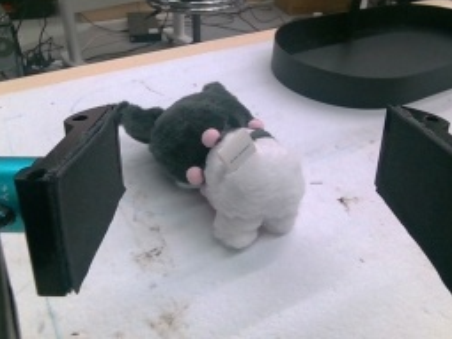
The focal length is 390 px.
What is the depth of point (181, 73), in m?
0.385
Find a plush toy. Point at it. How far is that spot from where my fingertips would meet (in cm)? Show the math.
Where the fingertips would meet: at (249, 151), depth ≈ 11.4 cm
Plush toy: at (211, 148), depth ≈ 20.8 cm
Ahead = object depth - fingertip depth = 20.8 - 11.4 = 9.4 cm
Right of the fingertips ≈ -1.2 cm
Down from the fingertips ≈ 0.4 cm
Straight-line distance = √(ahead² + right² + down²) = √(9.4² + (-1.2)² + 0.4²) = 9.5 cm
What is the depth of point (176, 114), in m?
0.225
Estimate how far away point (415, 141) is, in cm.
9.1
